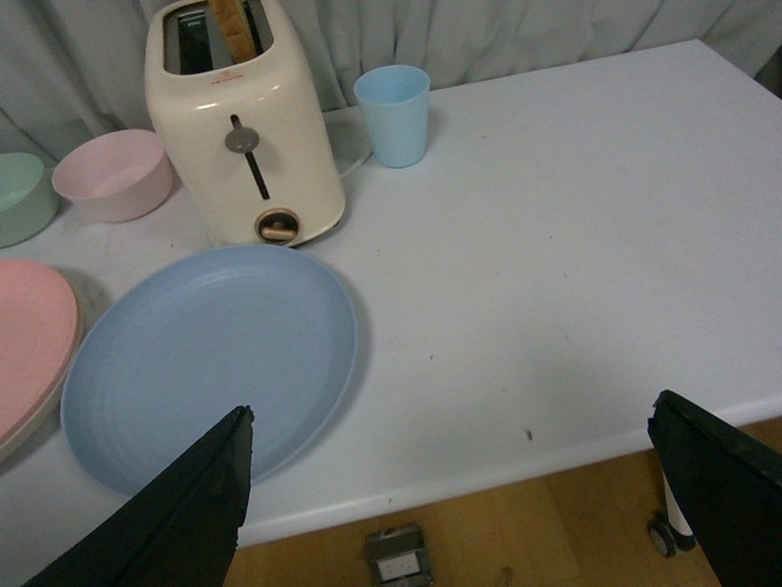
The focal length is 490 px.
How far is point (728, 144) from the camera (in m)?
0.487
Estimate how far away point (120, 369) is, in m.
0.378
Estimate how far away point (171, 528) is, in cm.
6.9
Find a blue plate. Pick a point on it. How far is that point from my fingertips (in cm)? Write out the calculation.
Where the fingertips would meet: at (429, 408), depth ≈ 10.0 cm
Blue plate: at (235, 327), depth ≈ 39.5 cm
Ahead = object depth − fingertip depth = 39.5 − 10.0 = 29.5 cm
Right of the fingertips ≈ -13.5 cm
Down from the fingertips ≈ 0.0 cm
Total distance = √(ahead² + right² + down²) = √(29.5² + (-13.5)² + 0.0²) = 32.4 cm
